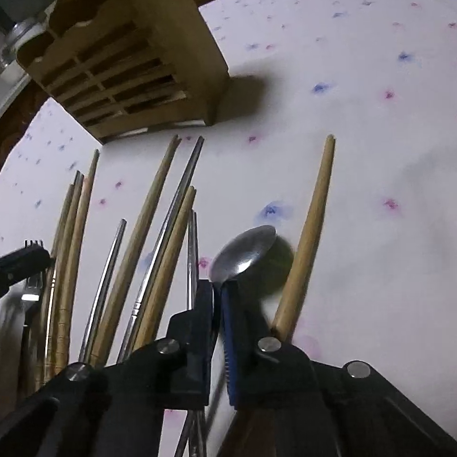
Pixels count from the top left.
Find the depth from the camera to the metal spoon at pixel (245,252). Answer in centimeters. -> 12.2
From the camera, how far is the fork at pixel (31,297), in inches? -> 7.8
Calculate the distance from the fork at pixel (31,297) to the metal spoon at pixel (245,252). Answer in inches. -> 7.3
